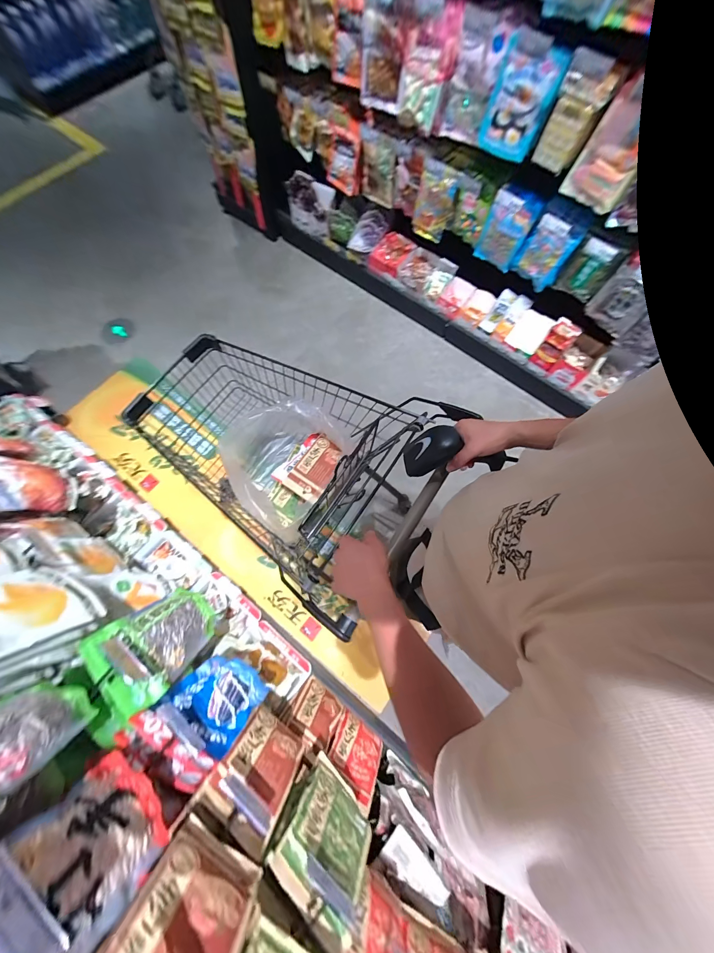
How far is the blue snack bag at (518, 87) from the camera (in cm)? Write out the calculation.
Edge pixels: (547, 35), (499, 158)
True size ≈ 40.1 cm
Size in pixels = √((547 − 499)² + (158 − 35)²) = 132 px
Focal length ≈ 310 px
Distance from the camera = focal length × true size ÷ size in pixels = 310 × 40.1 ÷ 132 = 94.2 cm
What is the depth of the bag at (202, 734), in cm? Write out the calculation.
Edge pixels: (244, 662), (148, 772)
True size ≈ 31.3 cm
Size in pixels = √((244 − 148)² + (772 − 662)²) = 146 px
Distance from the camera = focal length × true size ÷ size in pixels = 310 × 31.3 ÷ 146 = 66.5 cm
